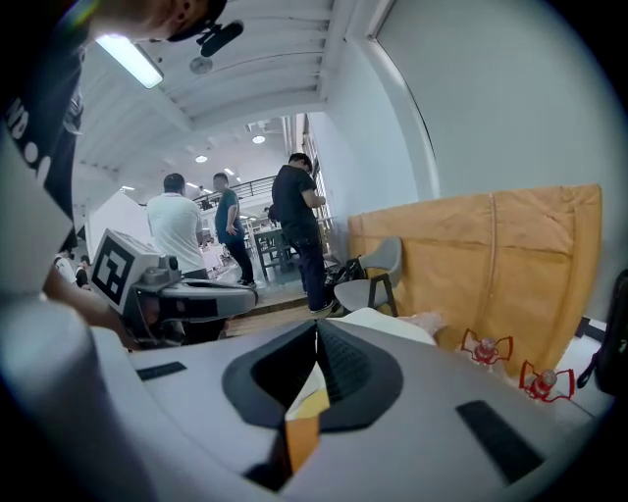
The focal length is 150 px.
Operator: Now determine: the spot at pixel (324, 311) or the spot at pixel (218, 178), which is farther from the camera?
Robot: spot at pixel (218, 178)
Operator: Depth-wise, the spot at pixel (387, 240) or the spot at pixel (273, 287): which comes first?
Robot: spot at pixel (387, 240)
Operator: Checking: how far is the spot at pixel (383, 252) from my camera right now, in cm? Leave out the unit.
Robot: 113
